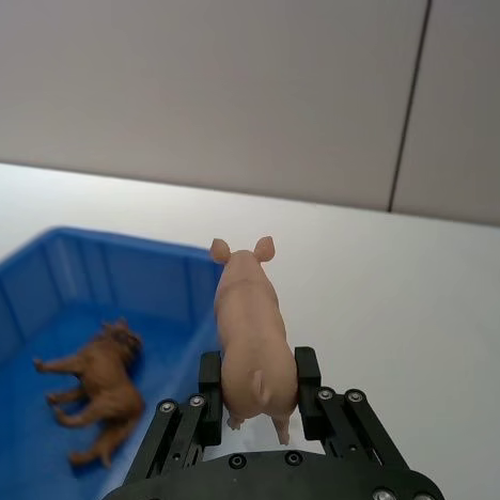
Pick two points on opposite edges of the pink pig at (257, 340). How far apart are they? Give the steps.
True size ≈ 2.6 cm
Opposite edges: (221, 344), (286, 338)
Size in pixels = √((286 - 221)² + (344 - 338)²) = 65 px
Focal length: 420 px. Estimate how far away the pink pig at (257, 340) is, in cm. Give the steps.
Depth = focal length · true size / size in pixels = 420 · 2.6 / 65 = 16.8 cm
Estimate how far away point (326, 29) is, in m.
0.446
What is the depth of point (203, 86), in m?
0.522
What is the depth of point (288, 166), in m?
0.542
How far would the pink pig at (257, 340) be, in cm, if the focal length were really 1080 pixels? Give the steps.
Depth = focal length · true size / size in pixels = 1080 · 2.6 / 65 = 43.2 cm
